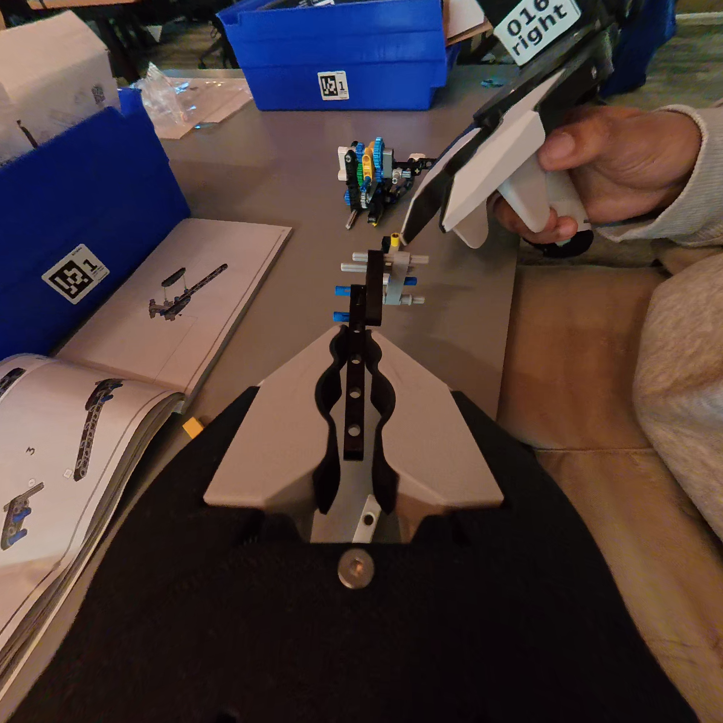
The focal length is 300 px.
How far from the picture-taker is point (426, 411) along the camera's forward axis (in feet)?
0.29

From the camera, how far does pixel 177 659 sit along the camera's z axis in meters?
0.04

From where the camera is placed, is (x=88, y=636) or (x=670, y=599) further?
(x=670, y=599)

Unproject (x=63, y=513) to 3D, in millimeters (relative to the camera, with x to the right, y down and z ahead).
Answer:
(-157, 80, 160)

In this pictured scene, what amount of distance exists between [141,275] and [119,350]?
8.5cm

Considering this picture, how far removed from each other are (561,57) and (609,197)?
0.310 feet

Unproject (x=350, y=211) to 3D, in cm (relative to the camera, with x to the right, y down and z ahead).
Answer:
(-1.1, -15.0, 30.3)

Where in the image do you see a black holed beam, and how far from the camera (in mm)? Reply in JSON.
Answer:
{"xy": [355, 395], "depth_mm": 126}

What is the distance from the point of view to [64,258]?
22.8 cm

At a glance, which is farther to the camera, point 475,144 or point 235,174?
point 235,174

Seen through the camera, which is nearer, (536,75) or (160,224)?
(536,75)

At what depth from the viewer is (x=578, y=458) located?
0.611ft

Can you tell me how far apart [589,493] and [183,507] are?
0.21m

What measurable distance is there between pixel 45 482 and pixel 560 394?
31.4 cm

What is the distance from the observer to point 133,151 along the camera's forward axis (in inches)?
9.96

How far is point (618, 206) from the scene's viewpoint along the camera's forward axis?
0.21 m

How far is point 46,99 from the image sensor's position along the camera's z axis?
0.643 feet

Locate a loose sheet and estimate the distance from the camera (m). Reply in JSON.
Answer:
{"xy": [176, 305], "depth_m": 0.250}

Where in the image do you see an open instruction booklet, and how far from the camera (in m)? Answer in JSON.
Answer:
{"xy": [78, 430], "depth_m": 0.174}

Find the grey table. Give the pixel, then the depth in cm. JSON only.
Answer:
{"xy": [273, 164], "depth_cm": 37.3}

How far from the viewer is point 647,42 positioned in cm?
169.6

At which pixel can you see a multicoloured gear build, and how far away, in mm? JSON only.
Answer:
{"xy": [371, 176], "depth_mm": 264}
